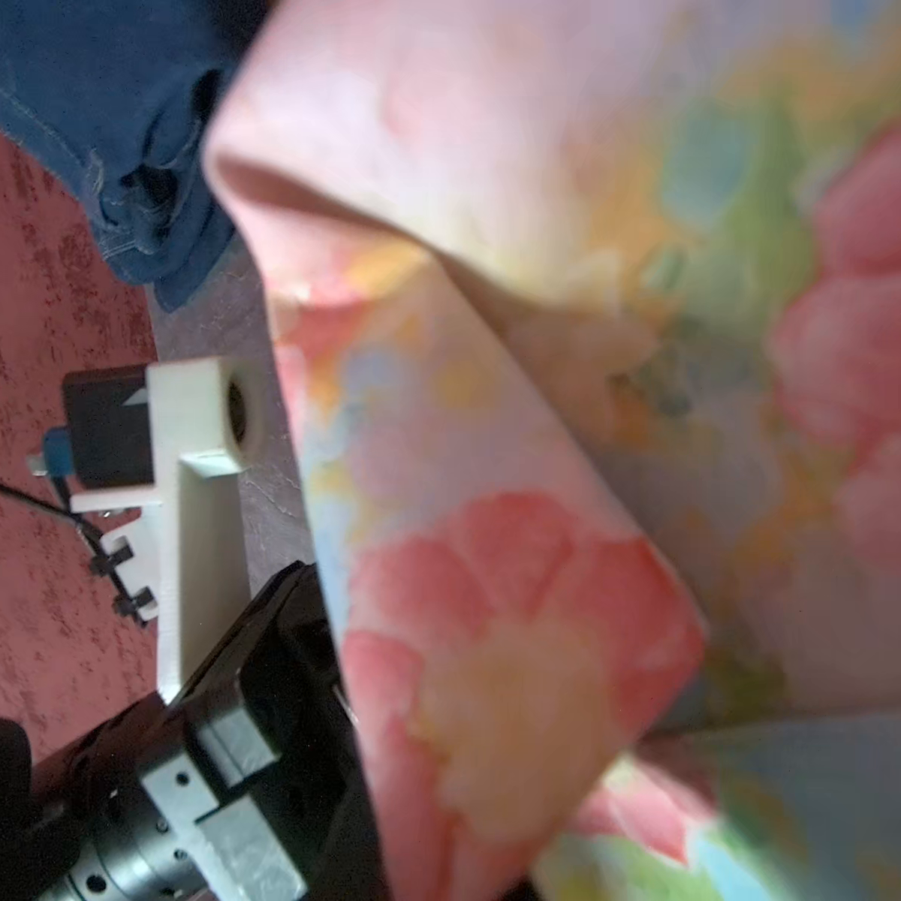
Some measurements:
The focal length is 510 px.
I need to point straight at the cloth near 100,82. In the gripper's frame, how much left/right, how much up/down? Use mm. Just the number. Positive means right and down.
-120, -116
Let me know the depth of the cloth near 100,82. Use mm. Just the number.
190
